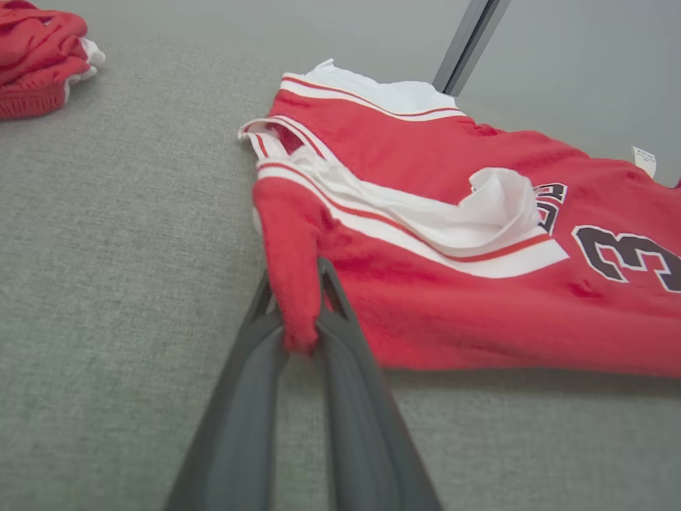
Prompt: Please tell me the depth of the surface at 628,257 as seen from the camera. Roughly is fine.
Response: 23 cm

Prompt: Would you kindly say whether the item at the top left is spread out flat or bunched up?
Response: It is bunched up.

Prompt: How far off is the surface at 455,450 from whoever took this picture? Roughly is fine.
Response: 13 cm

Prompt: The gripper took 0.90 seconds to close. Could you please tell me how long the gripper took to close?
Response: 0.90 seconds

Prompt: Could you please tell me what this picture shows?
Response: A gripper is pinching the edge of a red sports jersey with white and red striped trim, which lies on a grey surface.

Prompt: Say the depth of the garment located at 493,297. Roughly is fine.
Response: 14 cm

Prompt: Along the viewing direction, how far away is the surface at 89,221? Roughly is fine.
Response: 14 cm

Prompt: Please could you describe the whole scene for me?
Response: A red jersey with white trim and black lettering outlined in white lies across a grey, fabric-like surface, with part of it held between two dark gripper fingers. Another red and white piece of fabric sits at the top left. A plain grey area with a metallic strip is visible at the top right.

